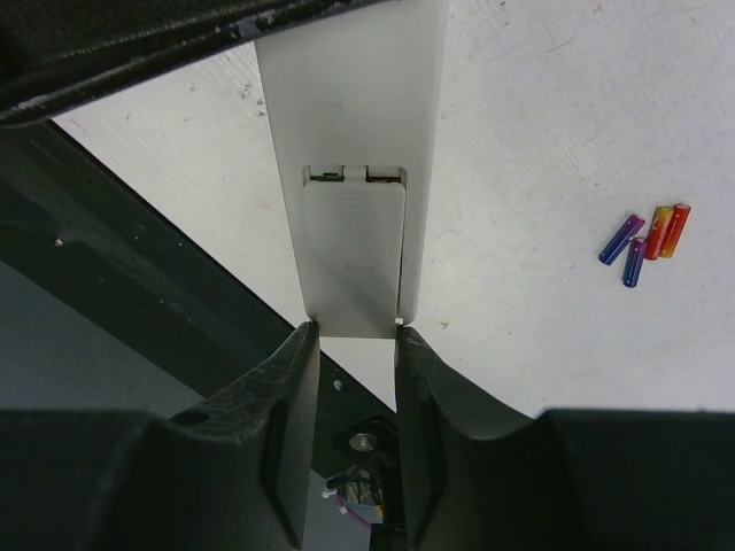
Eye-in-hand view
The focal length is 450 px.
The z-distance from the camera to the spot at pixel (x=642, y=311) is 395 mm.
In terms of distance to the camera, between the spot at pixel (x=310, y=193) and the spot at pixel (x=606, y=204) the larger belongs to the spot at pixel (x=606, y=204).
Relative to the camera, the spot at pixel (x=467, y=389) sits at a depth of 89 mm.
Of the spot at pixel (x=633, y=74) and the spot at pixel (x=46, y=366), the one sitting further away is the spot at pixel (x=46, y=366).
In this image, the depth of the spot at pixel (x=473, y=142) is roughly 314 mm.
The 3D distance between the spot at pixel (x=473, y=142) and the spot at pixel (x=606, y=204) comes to 116 mm.
